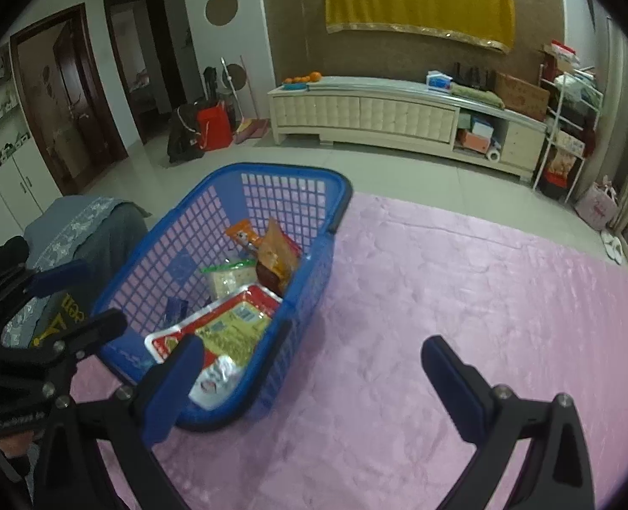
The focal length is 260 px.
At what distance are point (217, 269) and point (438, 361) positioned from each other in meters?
0.24

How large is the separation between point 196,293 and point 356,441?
23.7 centimetres

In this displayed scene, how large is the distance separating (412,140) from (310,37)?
3.109 feet

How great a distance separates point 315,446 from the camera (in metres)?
0.19

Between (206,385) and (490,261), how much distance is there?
0.38 meters

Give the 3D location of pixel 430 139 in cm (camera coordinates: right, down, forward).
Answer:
(64.8, -64.6, 123.9)

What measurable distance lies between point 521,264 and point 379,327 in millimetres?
253

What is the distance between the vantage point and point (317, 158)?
138.6 centimetres

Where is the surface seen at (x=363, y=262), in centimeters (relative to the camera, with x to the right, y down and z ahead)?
(6.5, 0.9, 33.5)

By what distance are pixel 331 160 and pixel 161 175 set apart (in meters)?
1.18

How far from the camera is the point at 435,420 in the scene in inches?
7.58

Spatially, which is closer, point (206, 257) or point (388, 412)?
point (388, 412)

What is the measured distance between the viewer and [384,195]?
44.06 inches

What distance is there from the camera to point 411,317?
0.28 meters

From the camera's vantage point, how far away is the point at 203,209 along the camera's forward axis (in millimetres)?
281

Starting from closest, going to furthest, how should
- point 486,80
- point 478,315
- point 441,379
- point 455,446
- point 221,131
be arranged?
point 441,379, point 455,446, point 478,315, point 486,80, point 221,131

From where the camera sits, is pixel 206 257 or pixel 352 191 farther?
pixel 206 257

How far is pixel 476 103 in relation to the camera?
38.71 inches

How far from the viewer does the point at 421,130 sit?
122.5cm

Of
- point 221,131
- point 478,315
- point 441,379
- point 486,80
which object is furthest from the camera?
point 221,131

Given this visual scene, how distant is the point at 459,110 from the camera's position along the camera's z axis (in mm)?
1051

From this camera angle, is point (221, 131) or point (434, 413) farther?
point (221, 131)

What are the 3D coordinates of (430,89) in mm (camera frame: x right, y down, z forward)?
(628, -895, 1090)
